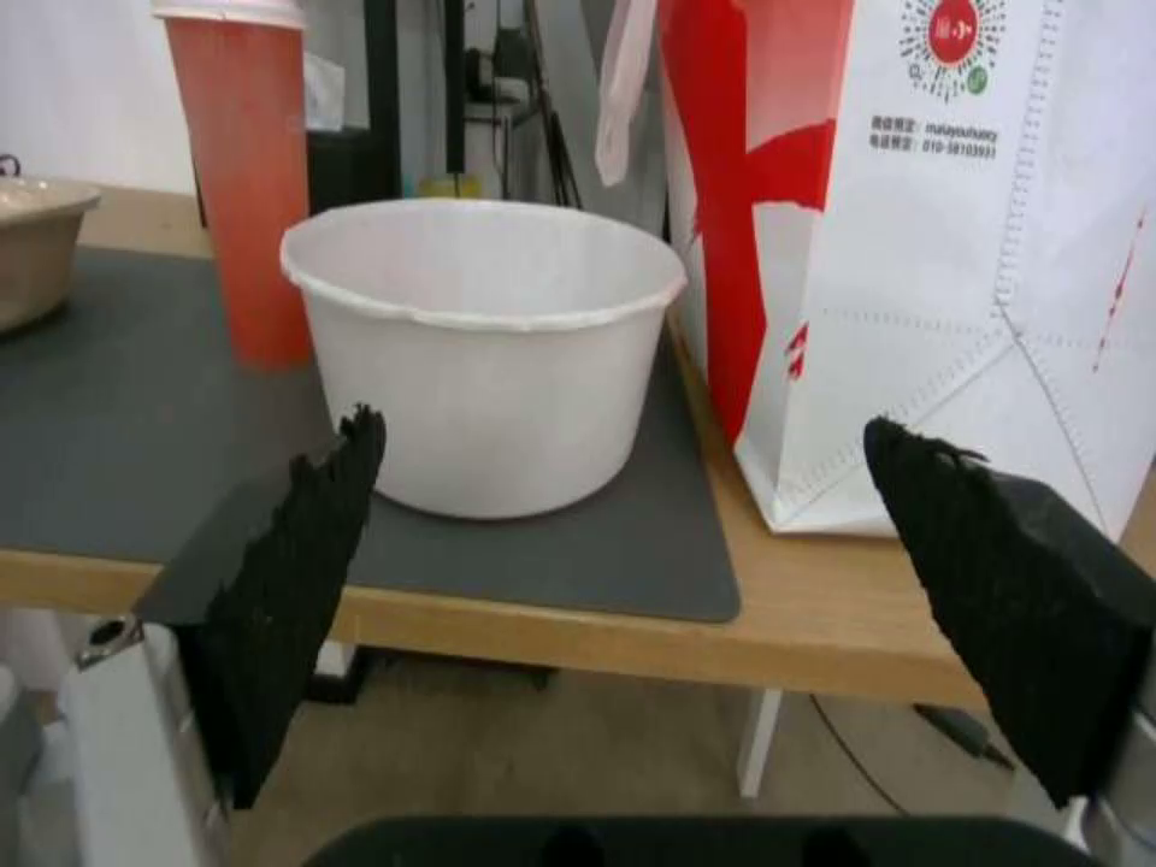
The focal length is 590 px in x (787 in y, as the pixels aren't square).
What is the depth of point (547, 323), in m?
0.256
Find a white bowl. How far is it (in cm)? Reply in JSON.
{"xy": [495, 326], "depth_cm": 25.2}
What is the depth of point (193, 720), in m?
0.076
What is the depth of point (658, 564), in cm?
30.3
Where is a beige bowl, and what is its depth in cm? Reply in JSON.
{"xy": [42, 212], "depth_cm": 41.6}
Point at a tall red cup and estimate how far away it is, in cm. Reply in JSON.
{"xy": [239, 68], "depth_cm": 35.8}
